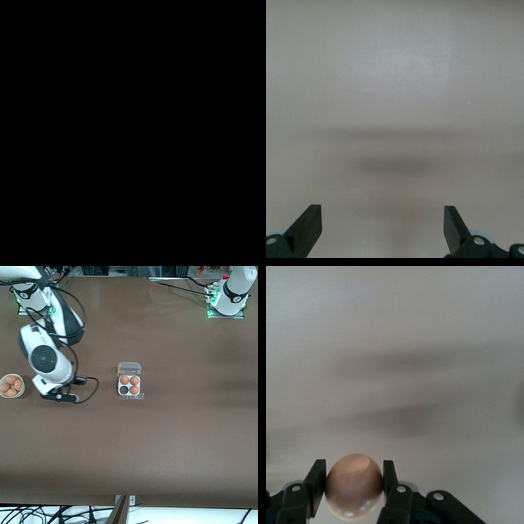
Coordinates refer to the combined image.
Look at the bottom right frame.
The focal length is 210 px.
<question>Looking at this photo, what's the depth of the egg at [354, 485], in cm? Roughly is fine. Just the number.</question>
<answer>13</answer>
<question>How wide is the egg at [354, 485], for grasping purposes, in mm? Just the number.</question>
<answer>38</answer>
